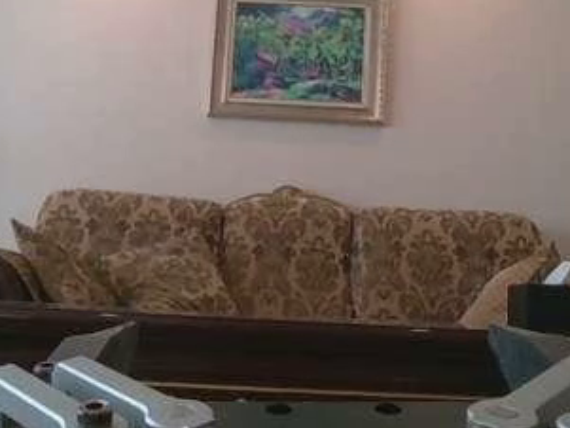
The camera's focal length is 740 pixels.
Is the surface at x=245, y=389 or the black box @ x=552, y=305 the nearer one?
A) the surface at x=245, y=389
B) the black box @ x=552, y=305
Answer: A
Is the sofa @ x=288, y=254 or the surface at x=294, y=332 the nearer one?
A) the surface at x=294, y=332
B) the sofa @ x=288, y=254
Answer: A
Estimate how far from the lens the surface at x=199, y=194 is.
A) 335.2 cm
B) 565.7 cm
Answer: A
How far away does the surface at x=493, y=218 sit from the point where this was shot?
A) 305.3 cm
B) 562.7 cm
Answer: A
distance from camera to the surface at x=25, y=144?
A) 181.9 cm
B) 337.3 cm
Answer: B
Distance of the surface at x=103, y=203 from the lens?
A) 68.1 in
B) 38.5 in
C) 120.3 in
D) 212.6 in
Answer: C
